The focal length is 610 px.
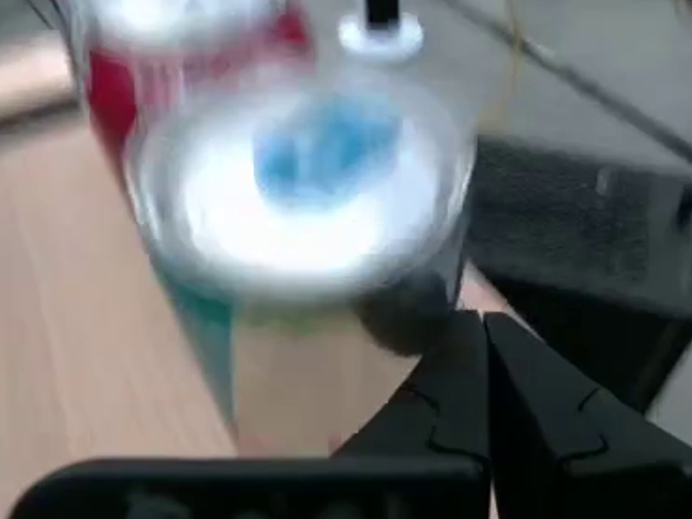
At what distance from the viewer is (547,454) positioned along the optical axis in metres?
0.06

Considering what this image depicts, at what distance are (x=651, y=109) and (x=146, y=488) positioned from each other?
2.04 metres

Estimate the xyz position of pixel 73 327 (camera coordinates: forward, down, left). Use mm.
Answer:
(248, 26, 103)

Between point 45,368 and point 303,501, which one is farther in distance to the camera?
point 45,368

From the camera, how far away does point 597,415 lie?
6.6cm

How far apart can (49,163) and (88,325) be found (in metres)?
0.11

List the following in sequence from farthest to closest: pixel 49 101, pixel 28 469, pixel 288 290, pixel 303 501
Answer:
pixel 49 101
pixel 28 469
pixel 288 290
pixel 303 501

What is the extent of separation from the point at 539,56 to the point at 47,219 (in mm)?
1994

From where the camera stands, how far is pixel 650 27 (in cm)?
208.8

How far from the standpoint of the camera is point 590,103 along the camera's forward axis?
1.80 m

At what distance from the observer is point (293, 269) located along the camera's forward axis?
0.338 ft

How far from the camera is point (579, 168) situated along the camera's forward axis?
0.76 metres

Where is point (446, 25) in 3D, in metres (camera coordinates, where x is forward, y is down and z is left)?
(2.155, -0.856, -0.369)

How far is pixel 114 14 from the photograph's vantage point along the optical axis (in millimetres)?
157

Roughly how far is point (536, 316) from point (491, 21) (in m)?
1.78

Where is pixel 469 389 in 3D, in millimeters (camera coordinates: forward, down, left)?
(74, 16, -15)

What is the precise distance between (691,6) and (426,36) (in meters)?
1.09

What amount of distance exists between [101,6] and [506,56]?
2038 mm

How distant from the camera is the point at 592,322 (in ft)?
2.15

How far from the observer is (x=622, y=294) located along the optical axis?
0.63 meters

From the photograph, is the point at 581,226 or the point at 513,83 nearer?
the point at 581,226

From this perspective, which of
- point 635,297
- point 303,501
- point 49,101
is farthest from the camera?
point 635,297
